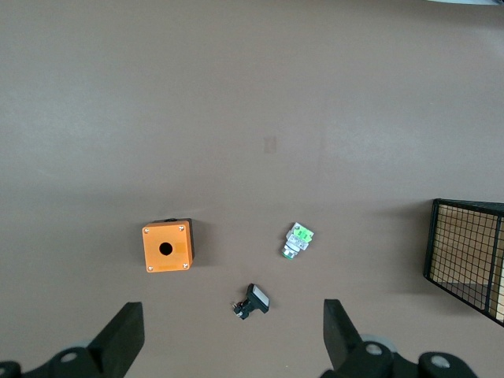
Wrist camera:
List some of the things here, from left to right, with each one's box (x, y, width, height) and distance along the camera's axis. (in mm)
orange box: [143, 219, 51, 53]; 506 mm
white and green connector: [282, 223, 32, 37]; 545 mm
black wire mesh basket: [424, 199, 80, 127]; 497 mm

